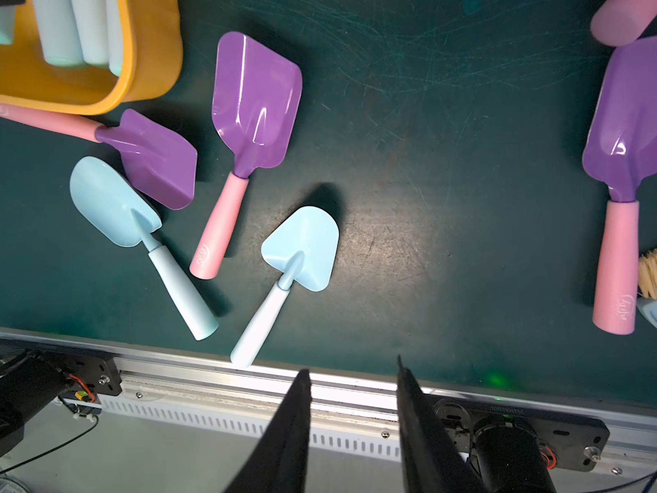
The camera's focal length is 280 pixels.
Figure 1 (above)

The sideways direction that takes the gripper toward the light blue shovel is left.
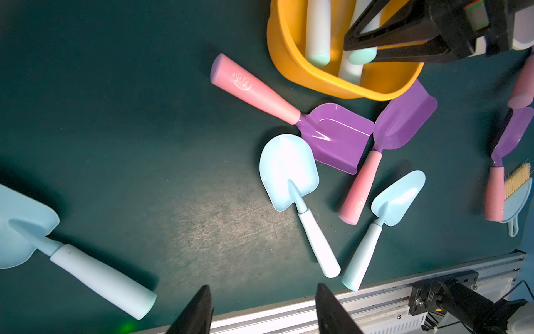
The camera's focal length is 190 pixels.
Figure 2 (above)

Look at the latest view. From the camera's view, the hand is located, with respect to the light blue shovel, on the left.
